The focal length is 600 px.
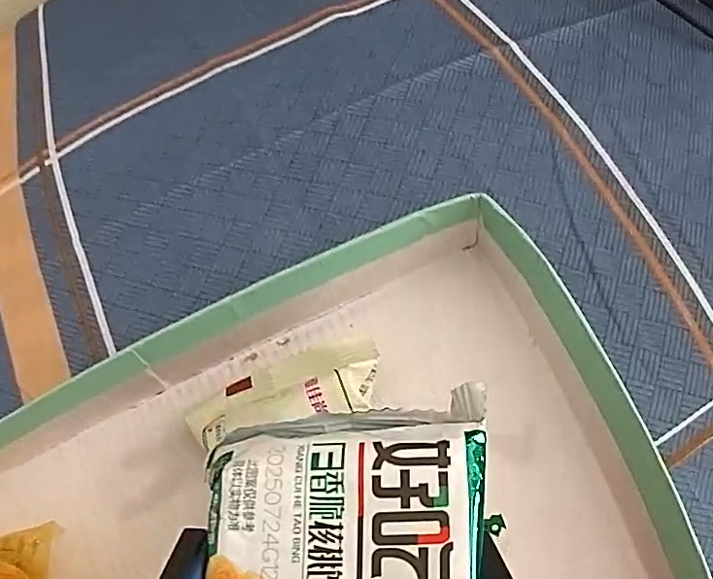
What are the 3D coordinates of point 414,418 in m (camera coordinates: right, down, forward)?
(0.011, 0.024, 0.112)

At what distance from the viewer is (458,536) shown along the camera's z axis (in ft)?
0.307

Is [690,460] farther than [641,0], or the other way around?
[641,0]

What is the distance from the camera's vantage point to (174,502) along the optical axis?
184mm

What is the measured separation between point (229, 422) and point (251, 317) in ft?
0.113

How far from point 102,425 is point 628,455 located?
17.6 centimetres

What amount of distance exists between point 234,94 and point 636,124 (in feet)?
0.555

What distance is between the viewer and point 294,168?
0.754 feet

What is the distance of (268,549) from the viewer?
0.095 metres

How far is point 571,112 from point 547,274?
0.308ft

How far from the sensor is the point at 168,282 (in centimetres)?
21.9

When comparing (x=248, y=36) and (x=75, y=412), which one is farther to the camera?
(x=248, y=36)

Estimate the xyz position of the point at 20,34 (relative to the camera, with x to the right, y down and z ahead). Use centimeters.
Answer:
(-21.0, -17.4, 31.8)

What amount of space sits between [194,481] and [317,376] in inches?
2.25

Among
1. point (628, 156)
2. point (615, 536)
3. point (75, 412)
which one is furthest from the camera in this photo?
point (628, 156)

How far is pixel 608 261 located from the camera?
0.199m

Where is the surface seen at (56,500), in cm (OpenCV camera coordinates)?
(-11.0, 7.4, 18.9)

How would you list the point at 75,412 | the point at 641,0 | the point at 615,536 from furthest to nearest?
the point at 641,0 → the point at 75,412 → the point at 615,536

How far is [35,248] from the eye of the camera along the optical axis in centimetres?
23.4

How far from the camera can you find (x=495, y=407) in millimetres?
182

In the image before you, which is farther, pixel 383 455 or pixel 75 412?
pixel 75 412

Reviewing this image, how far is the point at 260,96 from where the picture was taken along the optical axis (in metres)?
0.247

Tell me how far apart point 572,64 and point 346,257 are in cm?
14.2
